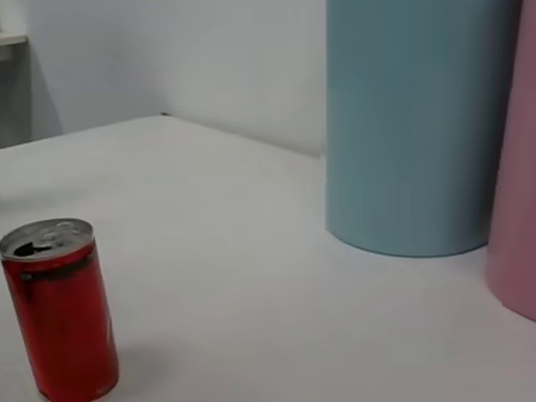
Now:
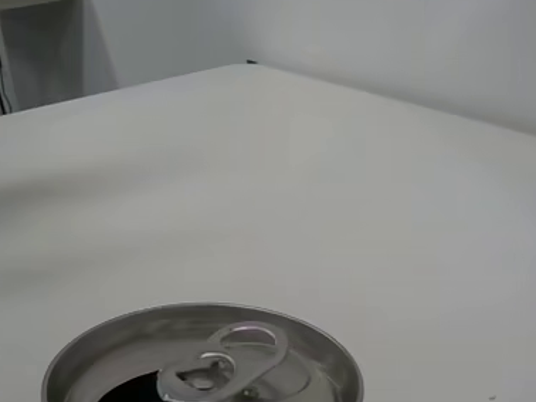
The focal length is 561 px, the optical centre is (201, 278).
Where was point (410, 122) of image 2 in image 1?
[260, 157]
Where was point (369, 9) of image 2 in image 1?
[237, 78]
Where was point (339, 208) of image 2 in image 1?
[197, 209]
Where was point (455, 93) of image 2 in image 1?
[293, 136]
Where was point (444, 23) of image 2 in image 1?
[281, 90]
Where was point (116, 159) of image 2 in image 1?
[56, 185]
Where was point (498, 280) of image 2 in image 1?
[272, 241]
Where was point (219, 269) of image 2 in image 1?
[117, 243]
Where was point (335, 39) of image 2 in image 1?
[218, 98]
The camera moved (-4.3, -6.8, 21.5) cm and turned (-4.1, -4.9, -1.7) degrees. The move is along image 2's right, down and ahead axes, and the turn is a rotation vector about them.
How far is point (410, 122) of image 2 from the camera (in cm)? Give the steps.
Match in image 1: (260, 157)
Lens distortion: small
Without the rotation = (260, 157) rotated by (4.1, 4.9, 1.7) degrees = (315, 115)
Shift in x = 315 − 410 = -95 px
Pixels from centre = 315 − 201 = 114 px
Depth = (focal length × move right − pixels from centre × move ahead) / shift = (561 × (-4.3) − 114 × 21.5) / (-95) = (-2412.3 − 2451) / (-95) = -4863.3 / (-95) = 51.2 cm
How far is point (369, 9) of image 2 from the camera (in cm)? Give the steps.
Match in image 1: (237, 78)
Lens distortion: small
Without the rotation = (237, 78) rotated by (4.1, 4.9, 1.7) degrees = (294, 31)
Shift in x = 294 − 369 = -75 px
Pixels from centre = 294 − 201 = 93 px
Depth = (focal length × move right − pixels from centre × move ahead) / shift = (561 × (-4.3) − 93 × 21.5) / (-75) = (-2412.3 − 1999.5) / (-75) = -4411.8 / (-75) = 58.8 cm
